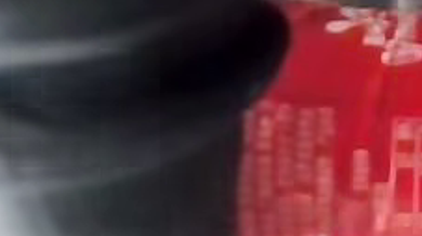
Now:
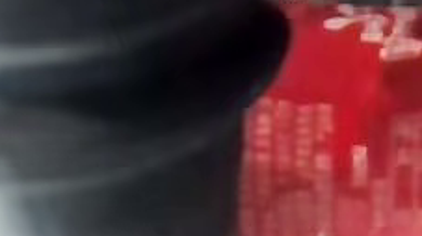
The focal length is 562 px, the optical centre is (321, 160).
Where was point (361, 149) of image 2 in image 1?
moved
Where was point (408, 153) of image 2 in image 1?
moved
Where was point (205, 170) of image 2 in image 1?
on the gripper
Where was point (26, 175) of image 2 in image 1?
on the gripper
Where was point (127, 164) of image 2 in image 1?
on the gripper
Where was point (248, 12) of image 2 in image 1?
on the gripper
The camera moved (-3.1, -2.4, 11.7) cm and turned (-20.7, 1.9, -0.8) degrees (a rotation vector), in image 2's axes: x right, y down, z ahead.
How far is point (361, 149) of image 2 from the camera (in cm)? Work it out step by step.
Same point in image 1: it moved, so can't triangulate
Estimated depth ~ 8.9 cm
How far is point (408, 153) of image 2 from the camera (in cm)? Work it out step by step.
Same point in image 1: it moved, so can't triangulate
Estimated depth ~ 8.8 cm
